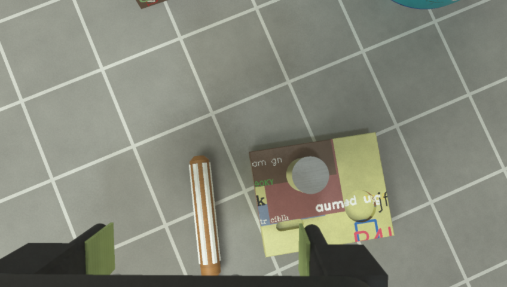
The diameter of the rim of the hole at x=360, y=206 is 0.8 inches.
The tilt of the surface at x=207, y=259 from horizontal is 7°.
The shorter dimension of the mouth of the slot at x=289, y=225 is 0.2 inches.
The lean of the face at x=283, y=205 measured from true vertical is 90°.
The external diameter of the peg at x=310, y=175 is 0.8 inches.
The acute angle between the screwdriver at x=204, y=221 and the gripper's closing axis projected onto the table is 83°.
